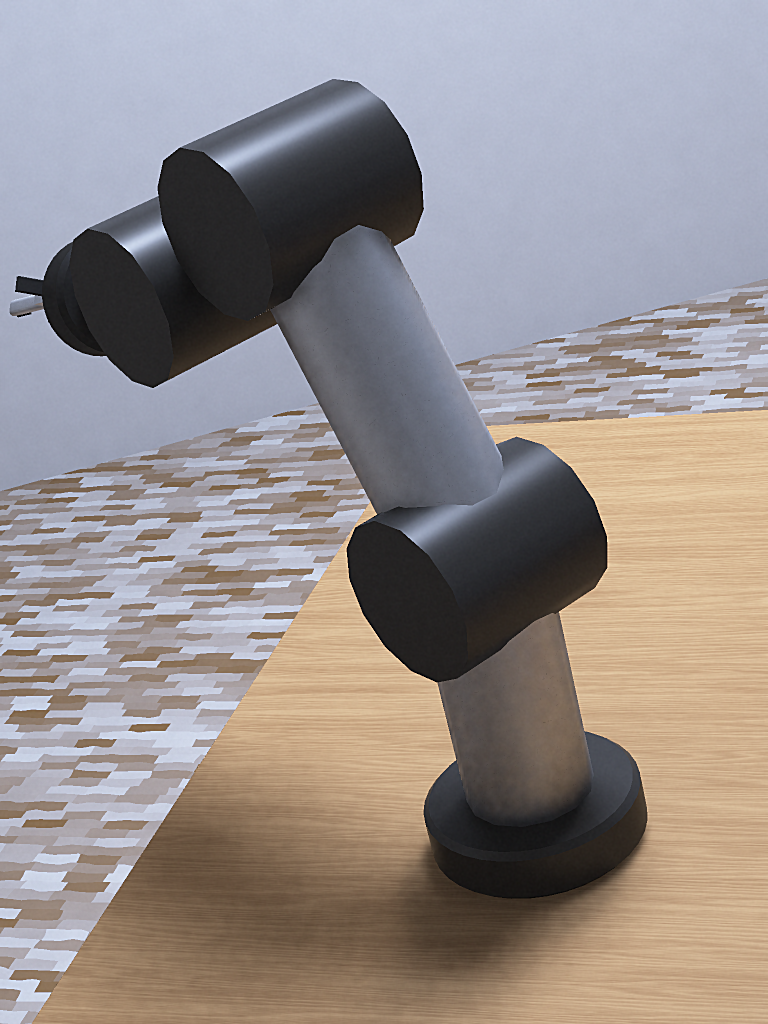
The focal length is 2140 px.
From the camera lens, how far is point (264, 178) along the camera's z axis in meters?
1.160

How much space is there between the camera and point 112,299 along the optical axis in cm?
128.8

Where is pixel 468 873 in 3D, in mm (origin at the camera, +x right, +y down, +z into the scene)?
(51, 217, 1283)

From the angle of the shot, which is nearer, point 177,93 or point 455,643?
point 455,643

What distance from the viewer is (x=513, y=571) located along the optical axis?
3.923 ft

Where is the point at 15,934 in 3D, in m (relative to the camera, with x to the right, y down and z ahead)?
(-0.506, 0.580, 2.940)

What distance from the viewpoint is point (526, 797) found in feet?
4.178

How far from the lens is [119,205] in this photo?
409.2 centimetres

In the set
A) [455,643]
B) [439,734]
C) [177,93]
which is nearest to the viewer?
[455,643]

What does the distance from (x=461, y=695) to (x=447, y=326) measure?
309.9 centimetres

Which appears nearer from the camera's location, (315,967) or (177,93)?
(315,967)

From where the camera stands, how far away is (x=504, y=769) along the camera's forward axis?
1.265 meters

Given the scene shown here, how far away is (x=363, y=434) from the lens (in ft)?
3.957

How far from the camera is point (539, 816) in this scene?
128.0cm

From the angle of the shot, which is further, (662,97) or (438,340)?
(662,97)

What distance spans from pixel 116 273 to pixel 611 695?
450mm

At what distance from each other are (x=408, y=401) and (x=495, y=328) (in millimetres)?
3157

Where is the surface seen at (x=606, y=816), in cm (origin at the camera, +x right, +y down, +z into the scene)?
(13.2, 18.1, 127.3)

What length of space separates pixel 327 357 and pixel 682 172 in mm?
3181

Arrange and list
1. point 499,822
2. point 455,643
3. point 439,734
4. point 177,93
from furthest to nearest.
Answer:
1. point 177,93
2. point 439,734
3. point 499,822
4. point 455,643

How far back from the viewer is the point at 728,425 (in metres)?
1.774

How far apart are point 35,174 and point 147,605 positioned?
89.6 centimetres

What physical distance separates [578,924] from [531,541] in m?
0.230
